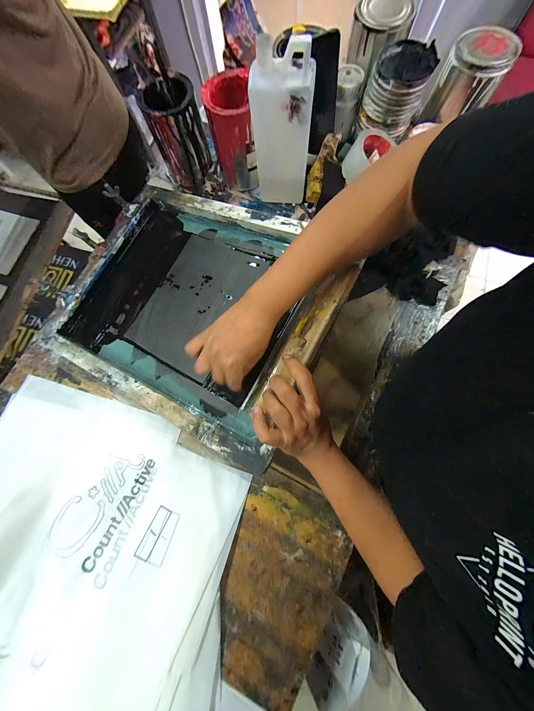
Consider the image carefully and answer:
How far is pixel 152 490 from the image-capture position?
1.312ft

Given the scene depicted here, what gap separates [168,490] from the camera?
399mm

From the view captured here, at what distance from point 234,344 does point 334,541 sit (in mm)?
373

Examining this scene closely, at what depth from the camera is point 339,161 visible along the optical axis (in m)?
0.471

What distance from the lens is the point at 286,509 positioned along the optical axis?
0.393 meters

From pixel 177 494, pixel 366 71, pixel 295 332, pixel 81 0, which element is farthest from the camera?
pixel 81 0

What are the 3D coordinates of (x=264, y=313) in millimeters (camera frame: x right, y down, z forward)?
(-3, -56, 297)

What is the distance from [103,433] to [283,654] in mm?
472

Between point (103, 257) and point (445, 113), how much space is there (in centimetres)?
77.7

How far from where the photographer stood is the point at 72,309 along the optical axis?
0.448m

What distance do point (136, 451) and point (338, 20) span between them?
2691mm

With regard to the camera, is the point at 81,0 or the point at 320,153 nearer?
the point at 320,153

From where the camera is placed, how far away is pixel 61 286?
147.1cm

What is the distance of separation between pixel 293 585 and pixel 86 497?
0.382 metres

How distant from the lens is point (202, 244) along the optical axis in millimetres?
474

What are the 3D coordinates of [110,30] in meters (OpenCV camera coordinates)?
(-0.704, -1.466, 1.008)

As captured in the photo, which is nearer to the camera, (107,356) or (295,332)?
(295,332)

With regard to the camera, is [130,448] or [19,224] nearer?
[130,448]

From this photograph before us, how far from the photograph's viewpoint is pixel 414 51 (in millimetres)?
395

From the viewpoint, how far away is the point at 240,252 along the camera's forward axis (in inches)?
17.63

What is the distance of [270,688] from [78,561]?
355mm

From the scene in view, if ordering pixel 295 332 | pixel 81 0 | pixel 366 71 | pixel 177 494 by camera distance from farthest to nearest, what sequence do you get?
pixel 81 0, pixel 366 71, pixel 177 494, pixel 295 332

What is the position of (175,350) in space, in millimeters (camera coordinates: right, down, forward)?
(-170, -9, 418)
